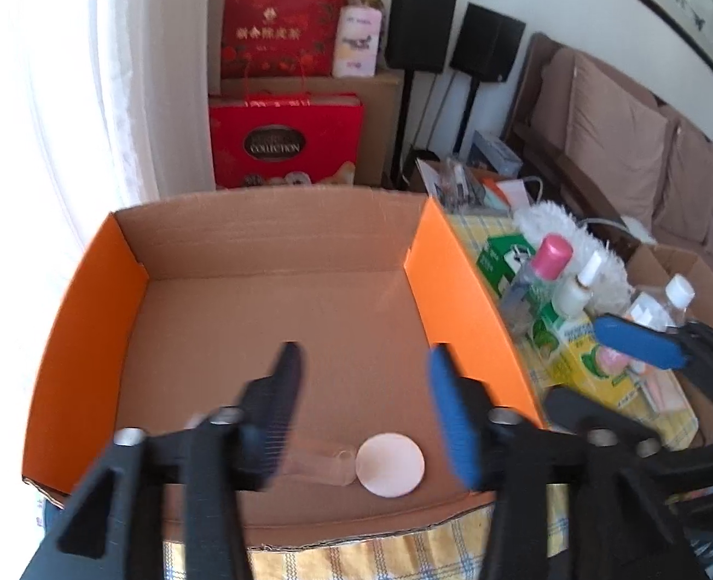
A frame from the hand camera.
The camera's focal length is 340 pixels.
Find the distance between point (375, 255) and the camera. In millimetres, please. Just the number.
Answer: 337
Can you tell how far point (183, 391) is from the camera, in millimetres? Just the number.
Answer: 239
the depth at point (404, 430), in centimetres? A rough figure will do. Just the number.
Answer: 24
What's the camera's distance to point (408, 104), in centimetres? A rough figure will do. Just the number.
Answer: 81
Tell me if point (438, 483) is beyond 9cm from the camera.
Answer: Yes.
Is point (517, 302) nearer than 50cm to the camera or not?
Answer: Yes.
